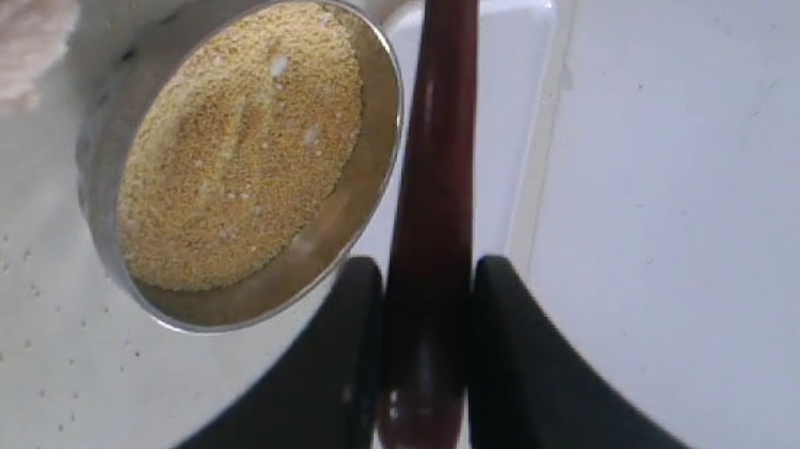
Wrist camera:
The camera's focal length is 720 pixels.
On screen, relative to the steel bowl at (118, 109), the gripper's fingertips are lower.
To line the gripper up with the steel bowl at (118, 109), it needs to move 9.7 cm to the left.
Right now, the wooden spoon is 1.8 cm from the gripper tips.
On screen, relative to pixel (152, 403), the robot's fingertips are higher.
